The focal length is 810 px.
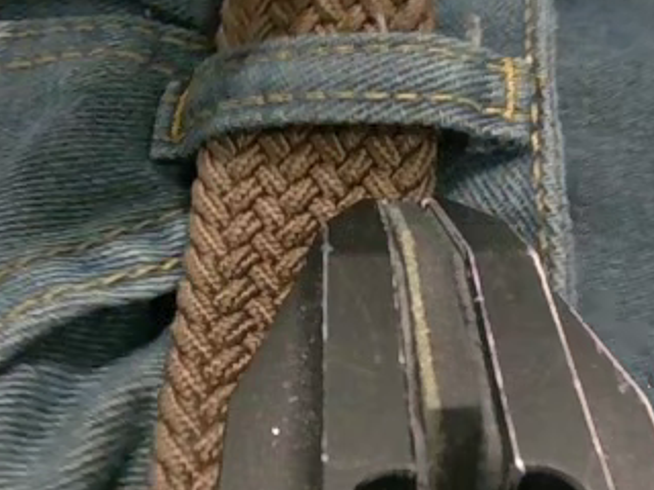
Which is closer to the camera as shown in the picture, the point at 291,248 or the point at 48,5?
the point at 291,248

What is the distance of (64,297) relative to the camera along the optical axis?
9.5cm

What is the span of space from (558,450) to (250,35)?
66mm

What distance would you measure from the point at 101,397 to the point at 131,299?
0.039ft

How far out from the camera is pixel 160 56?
11.5 centimetres

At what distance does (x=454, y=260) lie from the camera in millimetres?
73

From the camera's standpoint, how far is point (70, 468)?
8.5 centimetres

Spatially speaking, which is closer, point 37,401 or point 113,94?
point 37,401

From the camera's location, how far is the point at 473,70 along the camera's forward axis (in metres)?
0.095

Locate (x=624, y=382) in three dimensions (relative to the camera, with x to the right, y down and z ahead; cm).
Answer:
(2.3, 1.1, 6.2)

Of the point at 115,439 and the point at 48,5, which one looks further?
the point at 48,5

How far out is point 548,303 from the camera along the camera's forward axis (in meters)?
0.067

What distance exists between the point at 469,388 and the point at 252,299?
3.3 cm

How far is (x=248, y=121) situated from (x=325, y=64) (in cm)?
1.1

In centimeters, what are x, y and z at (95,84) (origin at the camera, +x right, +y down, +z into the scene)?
(-3.2, -2.2, 11.2)

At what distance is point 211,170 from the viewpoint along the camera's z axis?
0.313 feet

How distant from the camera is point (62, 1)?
12.0cm

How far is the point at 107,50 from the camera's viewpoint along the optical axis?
115mm

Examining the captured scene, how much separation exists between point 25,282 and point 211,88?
3.2 centimetres

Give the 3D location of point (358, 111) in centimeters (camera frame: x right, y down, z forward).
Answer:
(0.4, -1.5, 9.3)

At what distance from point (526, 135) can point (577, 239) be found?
0.94 inches
